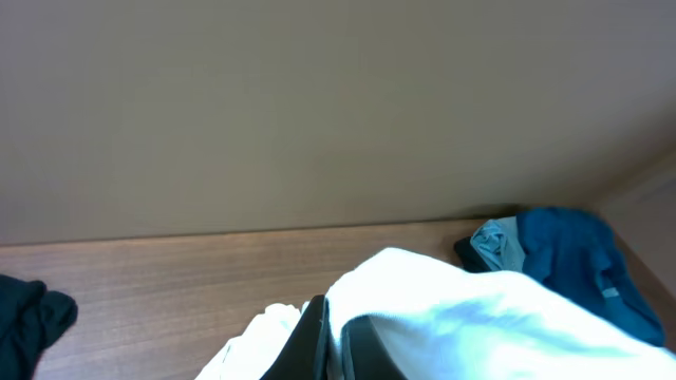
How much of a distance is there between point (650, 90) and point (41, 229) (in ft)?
3.219

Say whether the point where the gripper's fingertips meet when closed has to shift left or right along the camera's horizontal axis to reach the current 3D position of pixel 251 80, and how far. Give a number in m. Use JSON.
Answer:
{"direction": "left", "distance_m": 0.097}

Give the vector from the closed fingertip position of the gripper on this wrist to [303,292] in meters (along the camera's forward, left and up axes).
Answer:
(0.494, 0.059, -0.142)

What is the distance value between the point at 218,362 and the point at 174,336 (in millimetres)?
78

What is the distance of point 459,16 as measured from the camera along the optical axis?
1.230ft

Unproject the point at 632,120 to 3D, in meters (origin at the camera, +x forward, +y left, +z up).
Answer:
(0.608, -0.527, 0.125)

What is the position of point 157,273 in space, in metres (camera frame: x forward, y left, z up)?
(0.558, 0.296, -0.136)

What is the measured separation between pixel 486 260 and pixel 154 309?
58.7cm

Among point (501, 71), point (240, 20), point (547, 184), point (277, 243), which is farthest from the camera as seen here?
point (547, 184)

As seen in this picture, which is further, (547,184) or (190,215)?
(547,184)

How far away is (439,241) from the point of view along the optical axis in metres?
0.727

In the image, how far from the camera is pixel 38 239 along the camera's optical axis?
0.533m

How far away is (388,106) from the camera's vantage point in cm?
45.9

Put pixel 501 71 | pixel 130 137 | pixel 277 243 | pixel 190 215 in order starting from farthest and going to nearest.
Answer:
pixel 277 243 > pixel 190 215 > pixel 501 71 > pixel 130 137

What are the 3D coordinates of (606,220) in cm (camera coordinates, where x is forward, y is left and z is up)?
(90.6, -71.7, -7.8)

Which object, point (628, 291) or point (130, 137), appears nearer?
point (130, 137)

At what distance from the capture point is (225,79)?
37.8 cm

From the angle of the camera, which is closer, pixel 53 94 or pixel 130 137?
pixel 53 94

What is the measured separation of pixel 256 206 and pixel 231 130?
17.7cm

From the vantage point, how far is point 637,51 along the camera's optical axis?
0.470 metres

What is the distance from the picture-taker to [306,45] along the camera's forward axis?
1.202ft

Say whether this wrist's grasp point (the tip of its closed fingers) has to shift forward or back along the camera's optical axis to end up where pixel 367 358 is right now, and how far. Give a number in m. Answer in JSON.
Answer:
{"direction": "back", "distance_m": 0.034}

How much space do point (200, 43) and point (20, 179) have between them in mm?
316

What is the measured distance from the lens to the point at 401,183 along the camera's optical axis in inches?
24.19

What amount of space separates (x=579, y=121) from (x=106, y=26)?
0.679 meters

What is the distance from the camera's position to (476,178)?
658 mm

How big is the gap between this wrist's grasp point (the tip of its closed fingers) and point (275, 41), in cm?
32.7
